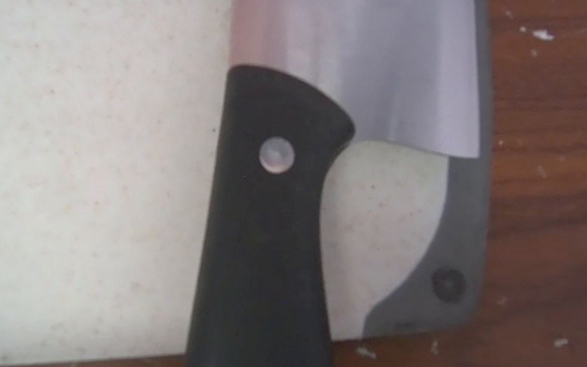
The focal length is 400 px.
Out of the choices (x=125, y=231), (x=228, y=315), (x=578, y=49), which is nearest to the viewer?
(x=228, y=315)

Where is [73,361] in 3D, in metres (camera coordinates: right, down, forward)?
(-0.057, 0.043, 0.094)

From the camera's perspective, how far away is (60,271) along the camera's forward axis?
0.10m

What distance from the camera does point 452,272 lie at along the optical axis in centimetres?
11.2

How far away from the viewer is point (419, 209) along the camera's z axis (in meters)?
0.11

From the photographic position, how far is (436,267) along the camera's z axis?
111mm

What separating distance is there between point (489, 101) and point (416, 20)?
2.9 cm

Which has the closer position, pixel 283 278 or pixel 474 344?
pixel 283 278

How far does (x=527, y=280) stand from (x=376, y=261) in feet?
0.15

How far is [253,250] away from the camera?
85 mm

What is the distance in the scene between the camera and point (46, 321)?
0.09 meters

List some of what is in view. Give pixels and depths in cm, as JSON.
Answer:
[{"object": "knife", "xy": [352, 4], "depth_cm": 11.4}]

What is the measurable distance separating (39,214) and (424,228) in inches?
4.07

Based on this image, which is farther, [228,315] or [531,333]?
[531,333]

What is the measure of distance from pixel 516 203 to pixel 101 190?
11.8 cm

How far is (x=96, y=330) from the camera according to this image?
9.6 cm

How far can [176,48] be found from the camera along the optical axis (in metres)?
0.12

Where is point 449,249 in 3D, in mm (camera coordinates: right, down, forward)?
(41, 17, 113)
